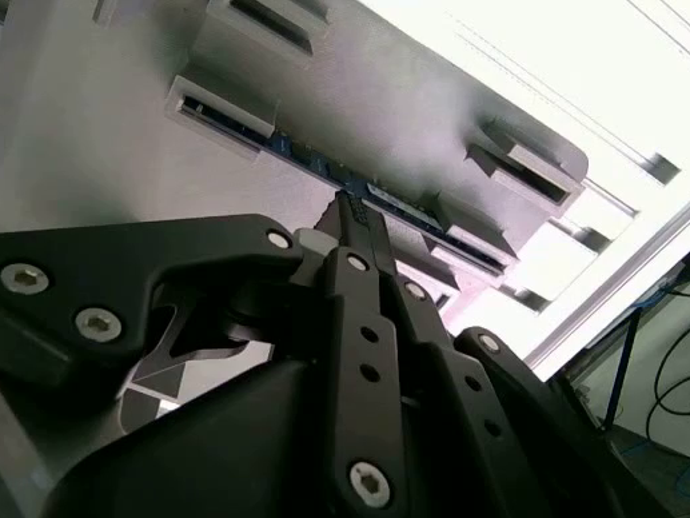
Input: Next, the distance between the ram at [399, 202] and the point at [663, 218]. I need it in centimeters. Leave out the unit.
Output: 12.7
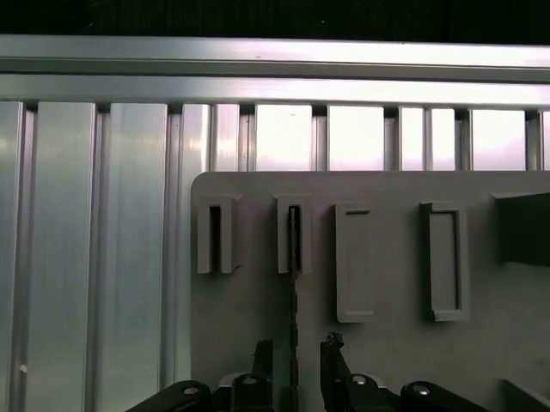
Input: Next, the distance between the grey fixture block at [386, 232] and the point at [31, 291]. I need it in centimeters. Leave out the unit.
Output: 19.0
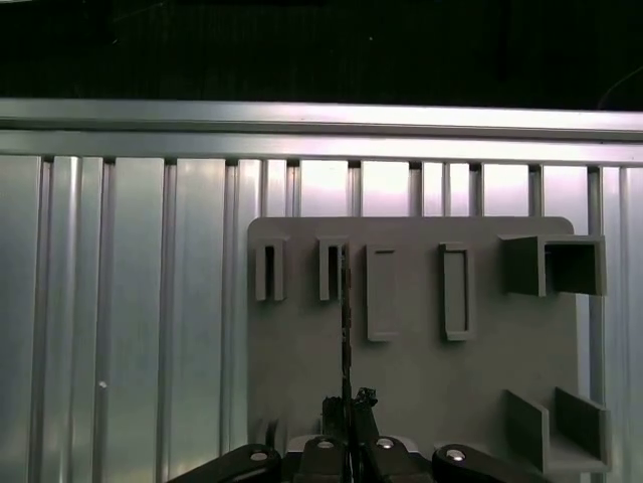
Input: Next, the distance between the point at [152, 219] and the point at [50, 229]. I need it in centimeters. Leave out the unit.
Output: 6.5
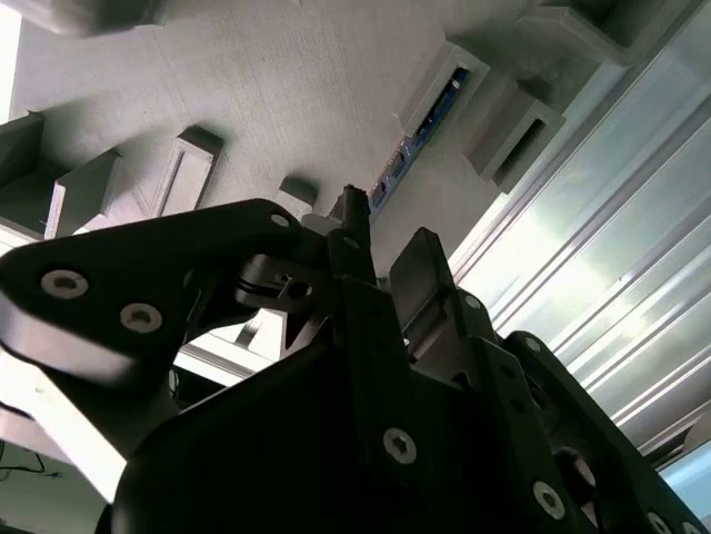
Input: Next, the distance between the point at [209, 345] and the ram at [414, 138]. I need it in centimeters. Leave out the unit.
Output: 17.6
